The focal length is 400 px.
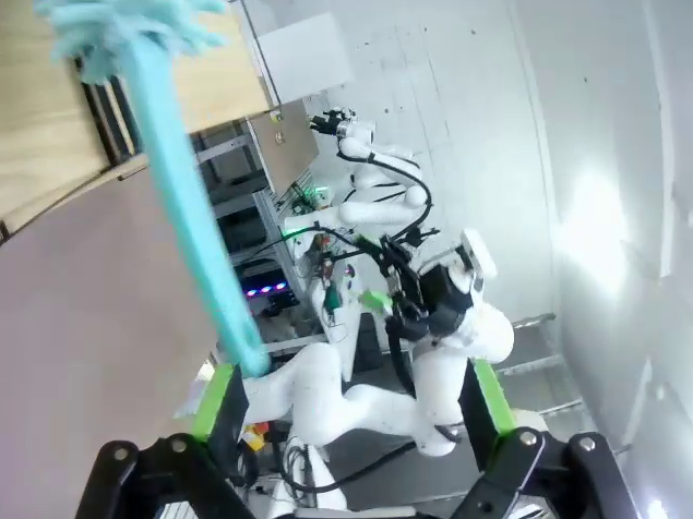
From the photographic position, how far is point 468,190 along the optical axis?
3305 mm

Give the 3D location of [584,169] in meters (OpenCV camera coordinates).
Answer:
(1.681, -0.642, 2.409)

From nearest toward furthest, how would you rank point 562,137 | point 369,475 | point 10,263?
point 10,263 < point 562,137 < point 369,475

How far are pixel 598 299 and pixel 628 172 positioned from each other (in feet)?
3.856

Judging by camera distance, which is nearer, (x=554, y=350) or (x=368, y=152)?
(x=368, y=152)

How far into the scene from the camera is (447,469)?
2.744 metres

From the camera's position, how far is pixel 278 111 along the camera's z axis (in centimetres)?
201.3

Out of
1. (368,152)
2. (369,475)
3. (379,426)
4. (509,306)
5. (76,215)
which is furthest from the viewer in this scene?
(509,306)

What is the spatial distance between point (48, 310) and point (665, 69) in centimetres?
219.4

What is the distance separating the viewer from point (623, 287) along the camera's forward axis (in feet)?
7.100

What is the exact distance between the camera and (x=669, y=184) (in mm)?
1427

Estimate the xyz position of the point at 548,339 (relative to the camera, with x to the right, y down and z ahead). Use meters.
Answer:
(2.064, 0.814, 3.639)

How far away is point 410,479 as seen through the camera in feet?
9.094

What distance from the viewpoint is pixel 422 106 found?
3.047m

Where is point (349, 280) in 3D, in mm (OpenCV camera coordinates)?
(23, 146, 2723)

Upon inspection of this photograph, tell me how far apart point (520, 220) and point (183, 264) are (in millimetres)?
3188

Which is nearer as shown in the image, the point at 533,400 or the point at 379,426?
the point at 379,426

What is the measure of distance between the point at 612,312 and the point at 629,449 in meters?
1.097

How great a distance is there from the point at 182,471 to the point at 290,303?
2.001m

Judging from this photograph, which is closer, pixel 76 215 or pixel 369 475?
pixel 76 215

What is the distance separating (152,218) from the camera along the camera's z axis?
764mm

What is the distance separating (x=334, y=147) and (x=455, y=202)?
1.164 m

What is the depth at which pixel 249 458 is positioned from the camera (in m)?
1.073
